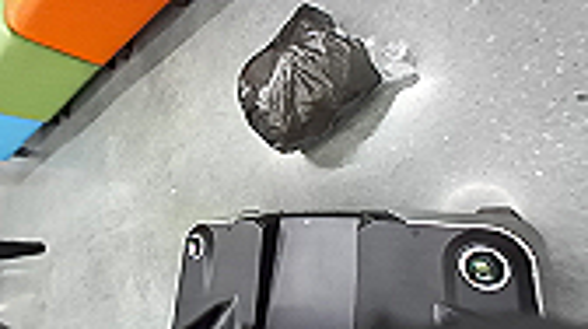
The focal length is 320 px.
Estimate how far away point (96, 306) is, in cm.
139.1
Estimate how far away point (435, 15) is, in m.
0.77
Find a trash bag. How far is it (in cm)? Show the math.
Location: (306, 89)
Endpoints: (270, 47), (339, 117)
Span in pixels = sqrt((339 - 270)^2 + (117 - 47)^2) = 98 px
True span ≈ 22.7 cm
Distance from the camera = focal length * true span / span in pixels = 320 * 22.7 / 98 = 74.1 cm
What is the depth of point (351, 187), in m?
0.82
